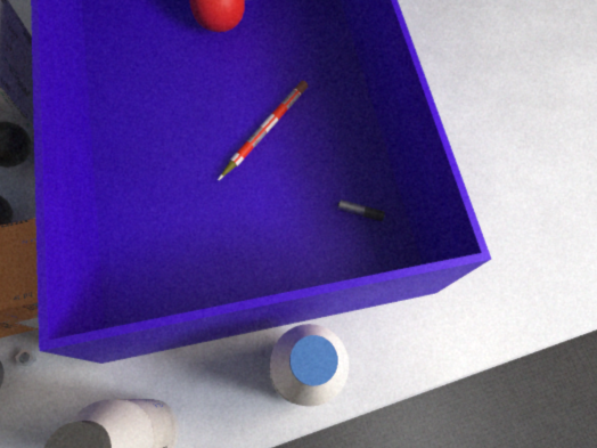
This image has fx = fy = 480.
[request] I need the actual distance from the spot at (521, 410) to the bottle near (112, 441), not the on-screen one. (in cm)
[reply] Just about 113.8 cm.
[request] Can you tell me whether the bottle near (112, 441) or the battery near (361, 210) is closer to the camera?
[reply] Should be the bottle.
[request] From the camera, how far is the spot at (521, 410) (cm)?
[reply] It's 116.0 cm away.
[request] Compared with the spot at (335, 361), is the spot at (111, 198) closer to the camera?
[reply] No.
